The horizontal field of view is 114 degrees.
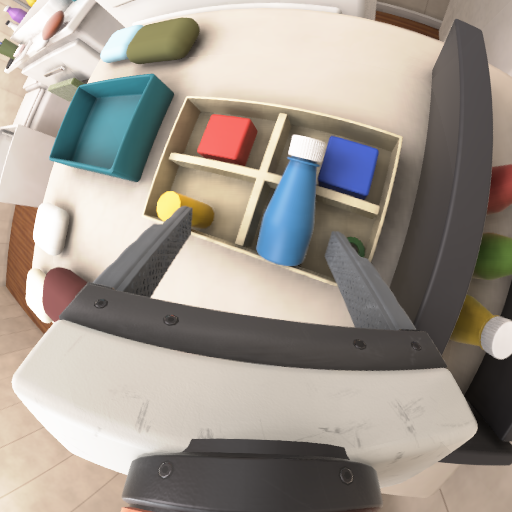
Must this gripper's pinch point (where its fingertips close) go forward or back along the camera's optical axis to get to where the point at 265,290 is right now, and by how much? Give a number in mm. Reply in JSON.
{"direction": "forward", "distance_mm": 39}

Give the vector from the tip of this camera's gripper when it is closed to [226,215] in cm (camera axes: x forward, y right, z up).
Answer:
(4.7, -3.4, 2.1)

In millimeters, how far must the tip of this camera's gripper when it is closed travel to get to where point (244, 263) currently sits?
55

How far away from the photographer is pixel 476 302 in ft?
0.489

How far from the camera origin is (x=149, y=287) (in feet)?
0.408

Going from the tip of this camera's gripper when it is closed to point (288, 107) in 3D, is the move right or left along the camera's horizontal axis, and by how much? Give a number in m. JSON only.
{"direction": "right", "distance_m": 0.025}

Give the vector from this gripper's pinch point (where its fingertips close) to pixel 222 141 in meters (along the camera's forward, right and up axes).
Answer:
(0.019, -0.036, 0.089)

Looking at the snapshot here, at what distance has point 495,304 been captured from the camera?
0.181m

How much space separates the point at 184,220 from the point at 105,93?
0.315 metres

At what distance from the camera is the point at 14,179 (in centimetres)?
107.7

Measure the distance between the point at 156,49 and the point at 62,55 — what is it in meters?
0.856

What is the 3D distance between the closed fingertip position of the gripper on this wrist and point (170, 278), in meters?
0.129

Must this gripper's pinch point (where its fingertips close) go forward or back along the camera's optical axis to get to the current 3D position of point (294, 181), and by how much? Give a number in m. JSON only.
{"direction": "back", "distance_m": 0.026}

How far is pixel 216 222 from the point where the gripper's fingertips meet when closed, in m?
0.068

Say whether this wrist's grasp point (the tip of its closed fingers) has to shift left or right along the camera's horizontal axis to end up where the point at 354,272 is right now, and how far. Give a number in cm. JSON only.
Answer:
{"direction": "right", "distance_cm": 5.6}

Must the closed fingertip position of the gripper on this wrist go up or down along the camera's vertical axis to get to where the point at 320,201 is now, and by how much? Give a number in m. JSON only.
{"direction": "up", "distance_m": 0.031}

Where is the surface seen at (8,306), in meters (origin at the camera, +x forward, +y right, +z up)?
(1.663, -2.427, -0.495)

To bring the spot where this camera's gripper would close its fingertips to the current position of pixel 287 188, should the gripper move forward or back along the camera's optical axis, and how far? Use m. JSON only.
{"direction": "back", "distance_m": 0.023}

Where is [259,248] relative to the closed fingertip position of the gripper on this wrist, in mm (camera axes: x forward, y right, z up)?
(0, -1, -13)

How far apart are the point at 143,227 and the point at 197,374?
268mm
